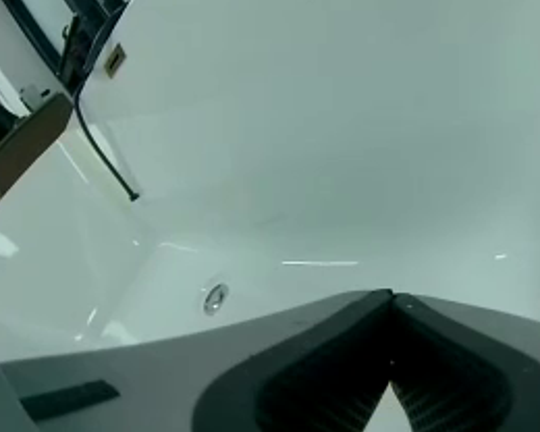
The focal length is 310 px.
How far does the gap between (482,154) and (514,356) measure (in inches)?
9.01

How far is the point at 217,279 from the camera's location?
0.648m

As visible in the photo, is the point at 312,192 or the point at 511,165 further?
the point at 312,192

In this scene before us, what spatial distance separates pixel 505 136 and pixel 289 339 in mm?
235

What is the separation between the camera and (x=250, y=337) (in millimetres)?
88

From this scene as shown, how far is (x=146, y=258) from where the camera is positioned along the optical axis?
973 mm

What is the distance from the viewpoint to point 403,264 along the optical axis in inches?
14.31

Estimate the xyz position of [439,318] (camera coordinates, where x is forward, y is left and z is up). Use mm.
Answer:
(81, -45, -32)

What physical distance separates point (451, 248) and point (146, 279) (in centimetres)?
80.5

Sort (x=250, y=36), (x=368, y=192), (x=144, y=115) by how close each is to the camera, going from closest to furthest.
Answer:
1. (x=250, y=36)
2. (x=368, y=192)
3. (x=144, y=115)

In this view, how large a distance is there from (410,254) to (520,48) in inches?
10.53

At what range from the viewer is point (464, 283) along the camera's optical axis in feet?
0.983

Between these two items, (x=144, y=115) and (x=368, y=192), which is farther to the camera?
(x=144, y=115)

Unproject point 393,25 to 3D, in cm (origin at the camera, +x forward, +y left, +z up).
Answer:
(19.7, -8.5, 14.4)

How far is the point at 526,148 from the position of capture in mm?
194

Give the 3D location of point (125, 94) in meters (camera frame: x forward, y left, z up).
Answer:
(0.547, 0.262, 0.195)

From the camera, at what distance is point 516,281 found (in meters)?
0.254

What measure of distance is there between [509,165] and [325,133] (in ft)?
0.618

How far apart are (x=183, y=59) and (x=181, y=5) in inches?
2.76

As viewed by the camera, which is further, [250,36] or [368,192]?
[368,192]

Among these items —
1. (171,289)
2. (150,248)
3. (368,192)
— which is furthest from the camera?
(150,248)

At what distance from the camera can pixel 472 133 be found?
21.8 cm

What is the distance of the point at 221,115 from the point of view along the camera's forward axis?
1.335 feet
